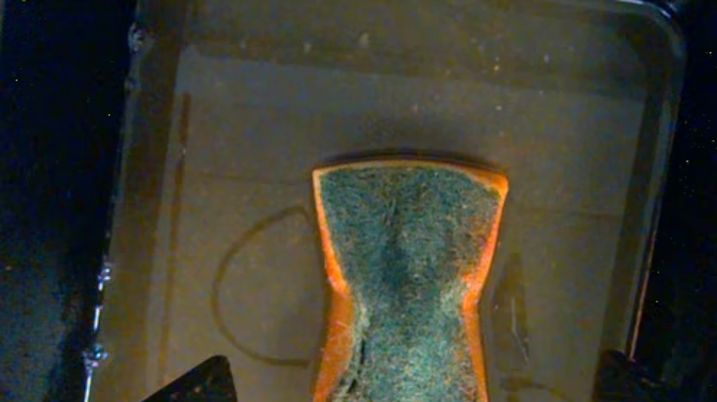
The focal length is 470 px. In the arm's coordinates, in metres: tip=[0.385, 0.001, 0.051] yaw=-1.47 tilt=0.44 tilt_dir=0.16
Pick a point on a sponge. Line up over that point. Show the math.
Sponge: pixel (410, 313)
Where the gripper would land: (417, 338)
Gap right in the image ≈ -0.001 m
Gap up in the image ≈ 0.007 m
Image right, in the arm's axes = (cos(yaw), sin(yaw)) = (cos(-1.47), sin(-1.47)) = (0.101, -0.995)
Image up, in the arm's axes = (-sin(yaw), cos(yaw)) = (0.995, 0.101)
Move = gap right · image right + gap up · image up = -0.001 · (0.101, -0.995) + 0.007 · (0.995, 0.101) = (0.007, 0.002) m
Target = tip + move = (0.385, 0.001) + (0.007, 0.002) = (0.392, 0.003) m
Length of the move = √(0.007² + 0.002²) = 0.007 m
Lined up before the move (within 0.02 m)? 0.007 < 0.02, so yes
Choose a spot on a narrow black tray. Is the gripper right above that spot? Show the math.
Narrow black tray: pixel (244, 125)
Where the gripper would land: (417, 338)
Gap right in the image ≈ -0.057 m
Gap up in the image ≈ 0.061 m
Image right, in the arm's axes = (cos(yaw), sin(yaw)) = (cos(-1.47), sin(-1.47)) = (0.101, -0.995)
Image up, in the arm's axes = (-sin(yaw), cos(yaw)) = (0.995, 0.101)
Move = gap right · image right + gap up · image up = -0.057 · (0.101, -0.995) + 0.061 · (0.995, 0.101) = (0.055, 0.063) m
Target = tip + move = (0.385, 0.001) + (0.055, 0.063) = (0.440, 0.064) m
Length of the move = √(0.055² + 0.063²) = 0.084 m
Lined up (within 0.02 m)? 0.084 ≥ 0.02, so no
